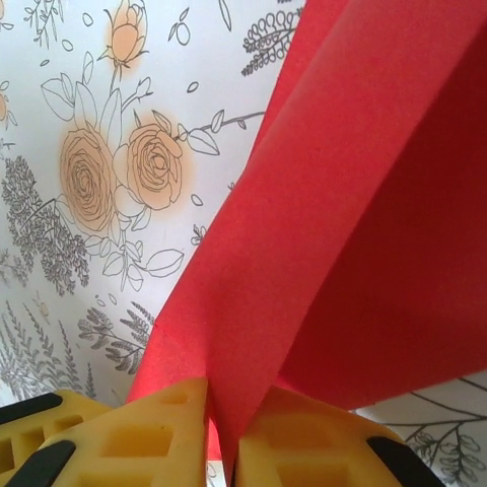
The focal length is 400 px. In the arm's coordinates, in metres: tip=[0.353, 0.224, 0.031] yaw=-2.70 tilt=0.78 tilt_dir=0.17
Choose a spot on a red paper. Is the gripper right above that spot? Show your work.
Red paper: pixel (373, 233)
Where the gripper would land: (268, 360)
Error right in the picture ≈ 0.029 m
Error up in the picture ≈ 0.042 m
Picture right, in the arm's axes = (cos(yaw), sin(yaw)) = (cos(-2.70), sin(-2.70)) = (-0.904, -0.427)
Picture up, in the arm's axes = (-sin(yaw), cos(yaw)) = (0.427, -0.904)
Move = error right × picture right + error up × picture up = 0.029 × (-0.904, -0.427) + 0.042 × (0.427, -0.904) = (-0.008, -0.050) m
New position = tip + move = (0.353, 0.224) + (-0.008, -0.050) = (0.345, 0.174) m
Length of the move = √((-0.008)² + (-0.050)²) = 0.051 m
Lined up (within 0.02 m)? 0.051 ≥ 0.02, so no
